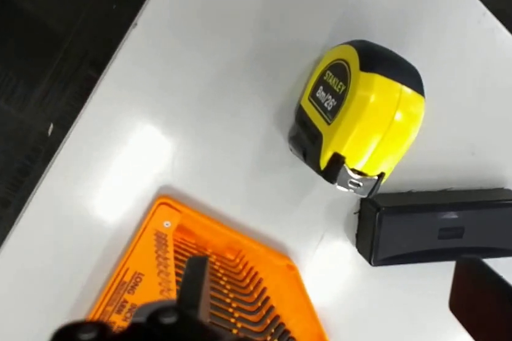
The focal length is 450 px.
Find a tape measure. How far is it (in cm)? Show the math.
Position in the image: (359, 114)
Endpoints: (318, 172), (397, 54)
Size in the image = √((397 − 318)² + (172 − 54)²) = 142 px
Real size ≈ 7.5 cm
Distance = focal length × real size ÷ size in the image = 450 × 7.5 ÷ 142 = 23.8 cm
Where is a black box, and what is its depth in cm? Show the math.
Position in the image: (433, 225)
Endpoints: (441, 190), (445, 259)
Size in the image = √((445 − 441)² + (259 − 190)²) = 69 px
Real size ≈ 5.2 cm
Distance = focal length × real size ÷ size in the image = 450 × 5.2 ÷ 69 = 33.9 cm
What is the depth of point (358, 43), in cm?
25.0
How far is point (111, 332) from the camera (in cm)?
11.1
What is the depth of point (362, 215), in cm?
33.5
